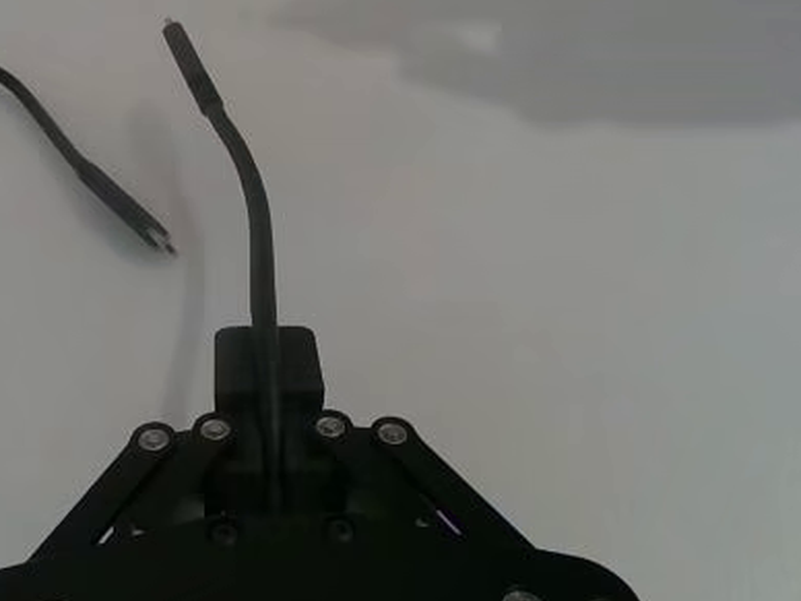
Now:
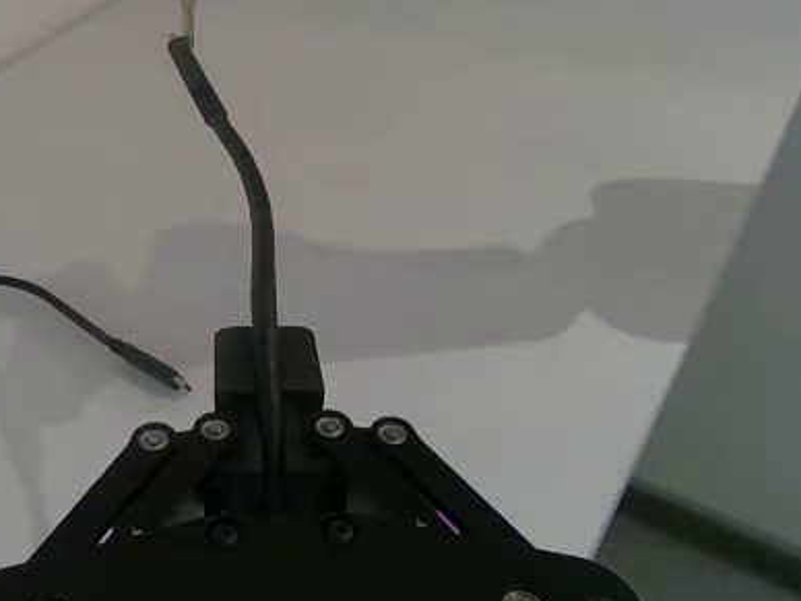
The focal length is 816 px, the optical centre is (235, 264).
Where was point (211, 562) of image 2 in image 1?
on the gripper
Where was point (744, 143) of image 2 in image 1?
out of view
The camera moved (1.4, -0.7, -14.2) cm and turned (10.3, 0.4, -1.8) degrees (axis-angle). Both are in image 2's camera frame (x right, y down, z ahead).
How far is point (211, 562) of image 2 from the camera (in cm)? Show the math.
Same point in image 1: it moves with the camera, so can't triangulate
Depth ≈ 10.9 cm
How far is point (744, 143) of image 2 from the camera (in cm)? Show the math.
Same point in image 1: out of view, so can't triangulate
Depth ≈ 44.2 cm
